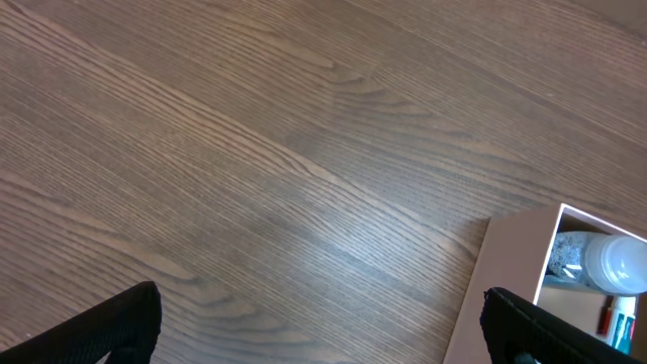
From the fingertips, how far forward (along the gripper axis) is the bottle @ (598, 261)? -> 12.0 cm
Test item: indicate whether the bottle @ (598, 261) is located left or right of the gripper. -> Right
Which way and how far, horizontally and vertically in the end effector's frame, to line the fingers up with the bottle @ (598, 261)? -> Right: 20.3 cm, down: 8.5 cm
